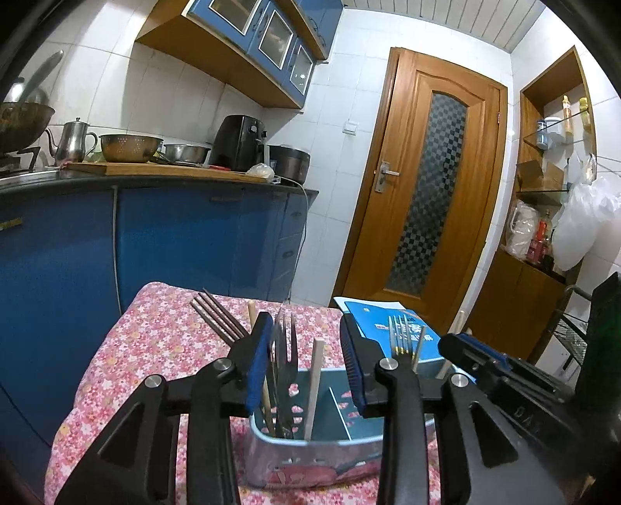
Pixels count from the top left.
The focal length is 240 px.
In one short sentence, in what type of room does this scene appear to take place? The scene appears to take place in a kitchen.
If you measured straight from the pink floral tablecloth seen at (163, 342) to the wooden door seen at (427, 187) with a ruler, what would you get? About 141.9 centimetres
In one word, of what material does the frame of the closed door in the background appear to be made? Wood
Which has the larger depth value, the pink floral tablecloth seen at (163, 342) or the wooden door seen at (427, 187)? The wooden door
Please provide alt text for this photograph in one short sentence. Black gripper jaws are positioned around a container of utensils on a table, with blue cabinets behind.
